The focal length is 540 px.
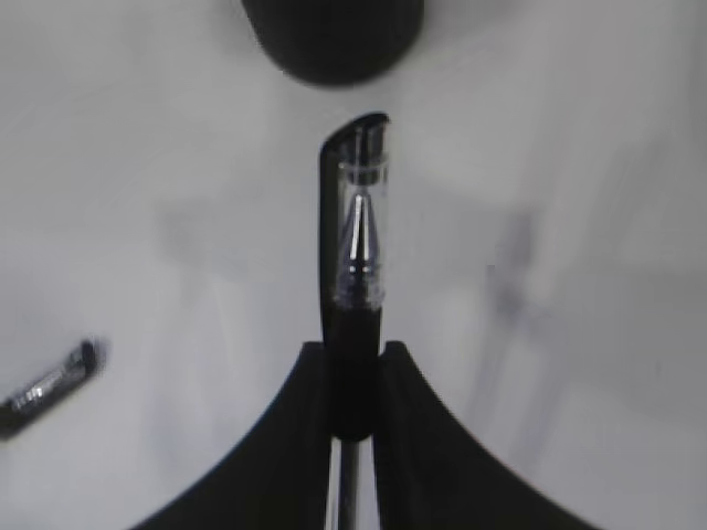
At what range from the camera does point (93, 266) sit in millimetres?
243

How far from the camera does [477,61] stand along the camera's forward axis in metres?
0.24

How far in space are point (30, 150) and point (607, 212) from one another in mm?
258

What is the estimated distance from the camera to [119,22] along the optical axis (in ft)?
0.84

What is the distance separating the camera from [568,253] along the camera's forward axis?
0.23m

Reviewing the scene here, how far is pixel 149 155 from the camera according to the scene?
24.7cm

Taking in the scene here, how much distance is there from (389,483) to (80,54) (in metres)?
0.25

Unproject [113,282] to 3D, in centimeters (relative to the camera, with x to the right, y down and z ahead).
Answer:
(-10.7, 1.7, 24.1)

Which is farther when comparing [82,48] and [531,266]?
[82,48]

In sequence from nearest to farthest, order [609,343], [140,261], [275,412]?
1. [275,412]
2. [609,343]
3. [140,261]

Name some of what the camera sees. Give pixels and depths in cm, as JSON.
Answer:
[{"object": "held pen", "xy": [356, 266], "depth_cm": 10.6}]

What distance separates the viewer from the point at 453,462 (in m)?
0.07

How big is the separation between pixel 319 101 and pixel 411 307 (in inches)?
3.95

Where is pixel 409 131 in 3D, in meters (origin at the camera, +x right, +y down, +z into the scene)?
(0.023, -0.049, 0.238)

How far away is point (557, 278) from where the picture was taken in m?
0.22

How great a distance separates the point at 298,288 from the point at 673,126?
171mm

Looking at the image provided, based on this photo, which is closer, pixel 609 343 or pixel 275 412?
pixel 275 412

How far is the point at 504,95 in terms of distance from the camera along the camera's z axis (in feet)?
0.77
